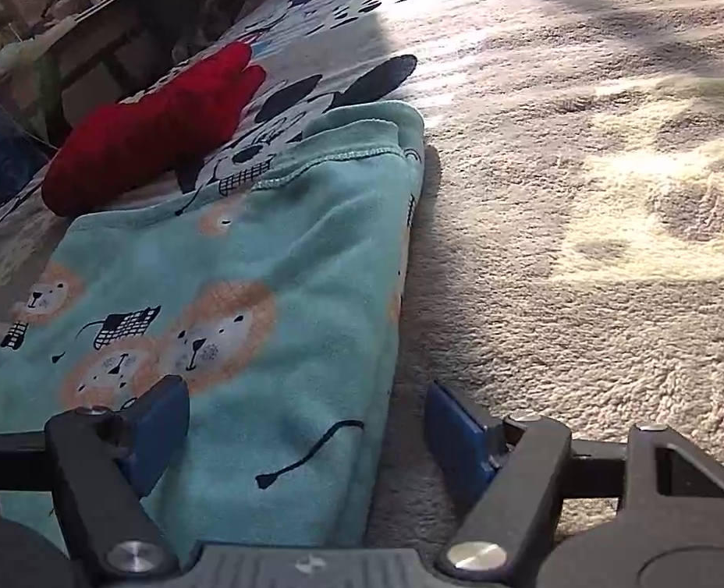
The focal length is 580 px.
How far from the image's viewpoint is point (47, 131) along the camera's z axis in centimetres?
129.5

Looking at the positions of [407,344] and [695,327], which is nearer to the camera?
[695,327]

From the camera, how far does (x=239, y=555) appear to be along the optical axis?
57 millimetres

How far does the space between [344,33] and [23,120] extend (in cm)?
110.6

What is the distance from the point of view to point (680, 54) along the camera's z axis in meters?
0.228

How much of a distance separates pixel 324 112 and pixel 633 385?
29.0 centimetres

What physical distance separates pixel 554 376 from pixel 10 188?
1374mm

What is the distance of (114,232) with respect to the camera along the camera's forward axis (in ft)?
1.121

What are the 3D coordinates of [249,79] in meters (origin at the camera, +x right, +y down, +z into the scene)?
(-0.104, -0.202, 0.515)

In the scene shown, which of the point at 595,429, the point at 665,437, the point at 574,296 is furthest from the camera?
the point at 574,296

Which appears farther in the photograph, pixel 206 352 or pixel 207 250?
pixel 207 250

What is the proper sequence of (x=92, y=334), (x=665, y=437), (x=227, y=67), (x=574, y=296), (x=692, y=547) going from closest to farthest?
(x=692, y=547), (x=665, y=437), (x=574, y=296), (x=92, y=334), (x=227, y=67)

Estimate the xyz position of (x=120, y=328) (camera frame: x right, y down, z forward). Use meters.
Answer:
(-0.114, 0.018, 0.258)

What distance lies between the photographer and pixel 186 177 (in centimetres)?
41.1

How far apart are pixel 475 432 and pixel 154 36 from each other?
236.1 centimetres

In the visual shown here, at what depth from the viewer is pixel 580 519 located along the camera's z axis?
0.365 feet

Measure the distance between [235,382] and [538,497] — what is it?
11.0 cm

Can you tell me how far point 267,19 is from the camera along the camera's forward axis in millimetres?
870

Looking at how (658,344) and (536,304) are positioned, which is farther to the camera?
(536,304)

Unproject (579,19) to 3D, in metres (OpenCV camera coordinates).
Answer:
(0.132, -0.157, 0.298)

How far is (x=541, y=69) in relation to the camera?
0.276 meters

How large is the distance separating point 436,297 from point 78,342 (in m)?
0.183

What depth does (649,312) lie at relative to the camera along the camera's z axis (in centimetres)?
14.7
